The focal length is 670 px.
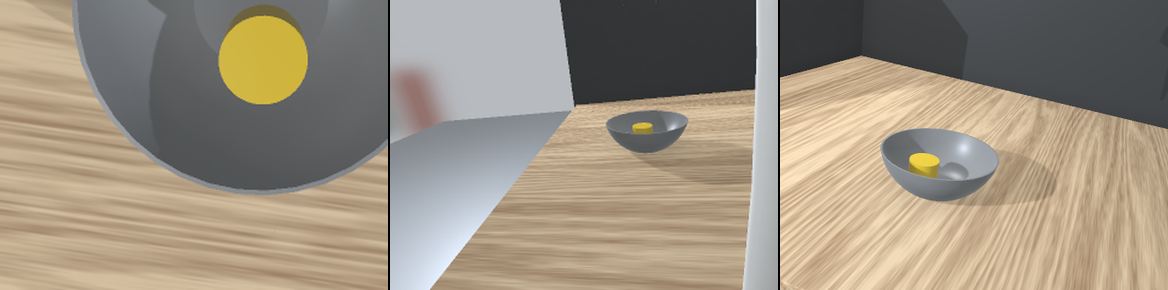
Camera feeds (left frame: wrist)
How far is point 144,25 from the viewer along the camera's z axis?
1.322ft

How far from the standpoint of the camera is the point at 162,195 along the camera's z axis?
1.515 ft

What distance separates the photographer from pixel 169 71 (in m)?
0.413

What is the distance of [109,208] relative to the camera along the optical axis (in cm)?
46.9

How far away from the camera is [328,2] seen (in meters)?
0.404

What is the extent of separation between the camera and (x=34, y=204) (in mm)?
474

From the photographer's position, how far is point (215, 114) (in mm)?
416

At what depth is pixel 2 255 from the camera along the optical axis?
1.611ft
